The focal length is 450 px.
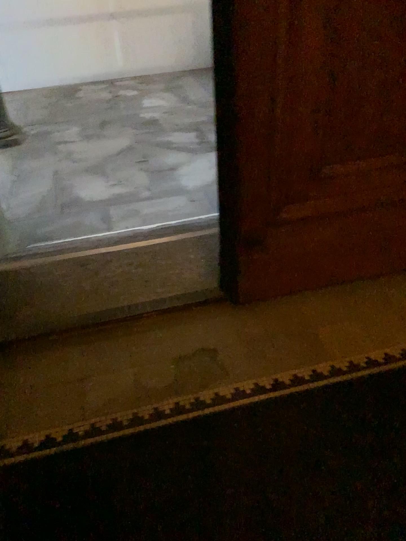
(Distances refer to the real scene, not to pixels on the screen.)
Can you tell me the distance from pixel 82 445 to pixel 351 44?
66.6 inches

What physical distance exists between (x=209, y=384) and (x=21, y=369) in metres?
0.80

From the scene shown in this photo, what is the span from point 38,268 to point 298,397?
5.08 ft

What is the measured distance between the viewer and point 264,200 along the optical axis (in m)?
1.83

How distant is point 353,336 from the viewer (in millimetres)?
1937

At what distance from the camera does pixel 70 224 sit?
4.31m

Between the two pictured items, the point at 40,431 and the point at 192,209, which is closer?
the point at 40,431

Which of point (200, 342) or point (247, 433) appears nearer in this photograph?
point (247, 433)

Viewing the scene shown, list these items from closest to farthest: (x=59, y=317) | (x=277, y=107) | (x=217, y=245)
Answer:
1. (x=277, y=107)
2. (x=59, y=317)
3. (x=217, y=245)

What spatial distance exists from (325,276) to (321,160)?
60cm

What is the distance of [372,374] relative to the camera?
176 cm

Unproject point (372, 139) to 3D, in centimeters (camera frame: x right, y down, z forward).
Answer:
(69, -51, 181)

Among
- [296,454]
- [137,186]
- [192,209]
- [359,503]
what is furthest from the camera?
[137,186]

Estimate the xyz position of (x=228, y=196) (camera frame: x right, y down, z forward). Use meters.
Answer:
(0.11, -0.28, 1.85)

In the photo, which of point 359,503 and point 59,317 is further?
point 59,317

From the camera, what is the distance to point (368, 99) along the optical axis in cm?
171

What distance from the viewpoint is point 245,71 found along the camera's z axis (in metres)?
1.52

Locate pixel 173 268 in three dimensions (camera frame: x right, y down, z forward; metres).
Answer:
(-0.15, 0.02, 2.36)

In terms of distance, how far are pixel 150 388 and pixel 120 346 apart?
0.28 meters

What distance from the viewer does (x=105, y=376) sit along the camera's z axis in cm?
183

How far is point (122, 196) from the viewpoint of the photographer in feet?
15.7

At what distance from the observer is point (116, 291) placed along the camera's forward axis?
2.22 meters

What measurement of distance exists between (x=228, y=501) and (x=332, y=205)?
4.01 ft
